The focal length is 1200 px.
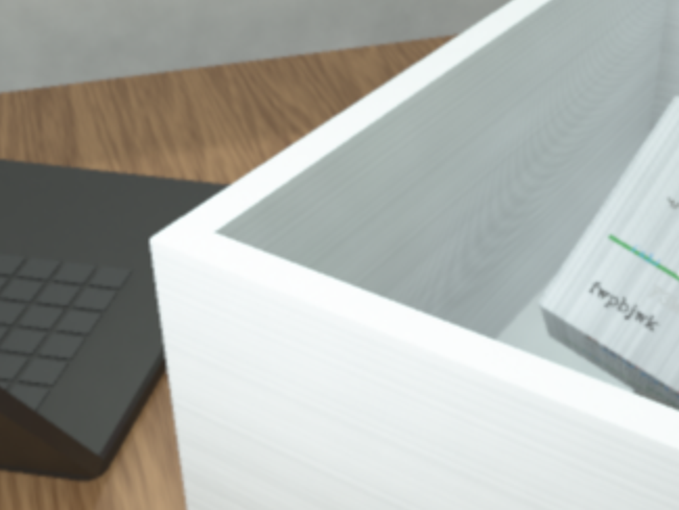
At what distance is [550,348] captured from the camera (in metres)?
0.584

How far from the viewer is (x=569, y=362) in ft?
1.883

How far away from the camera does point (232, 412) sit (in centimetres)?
38.7

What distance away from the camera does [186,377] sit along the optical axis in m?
0.392

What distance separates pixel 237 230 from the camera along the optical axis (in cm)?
38.1

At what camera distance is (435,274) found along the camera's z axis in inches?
20.09

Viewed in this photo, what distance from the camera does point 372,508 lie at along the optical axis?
369mm
